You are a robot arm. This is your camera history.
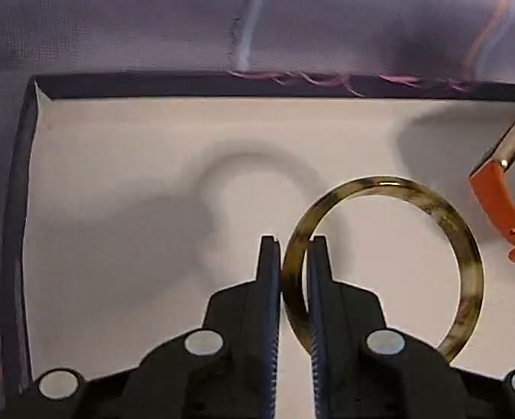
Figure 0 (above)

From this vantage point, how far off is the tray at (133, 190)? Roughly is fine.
176 millimeters.
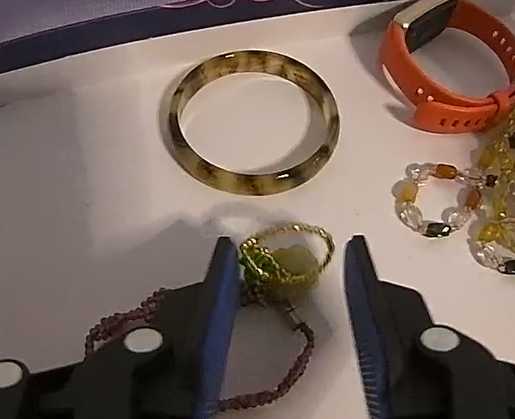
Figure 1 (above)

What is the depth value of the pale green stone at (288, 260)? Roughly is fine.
144 millimeters.
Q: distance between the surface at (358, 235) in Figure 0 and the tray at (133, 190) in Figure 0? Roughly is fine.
92 millimeters.
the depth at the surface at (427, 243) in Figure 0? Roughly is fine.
196 millimeters.
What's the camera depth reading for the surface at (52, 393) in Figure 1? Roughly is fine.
77 millimeters.
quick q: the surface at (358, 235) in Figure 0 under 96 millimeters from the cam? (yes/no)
No.
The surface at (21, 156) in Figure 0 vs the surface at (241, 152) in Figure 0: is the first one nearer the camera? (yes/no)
Yes.
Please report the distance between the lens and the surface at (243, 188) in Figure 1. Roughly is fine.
154 millimeters.
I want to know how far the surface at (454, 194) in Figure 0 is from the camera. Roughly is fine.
211 millimeters.
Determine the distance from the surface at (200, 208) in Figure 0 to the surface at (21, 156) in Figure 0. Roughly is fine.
70 millimeters.
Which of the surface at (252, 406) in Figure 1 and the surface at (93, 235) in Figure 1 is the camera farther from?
The surface at (93, 235) in Figure 1.
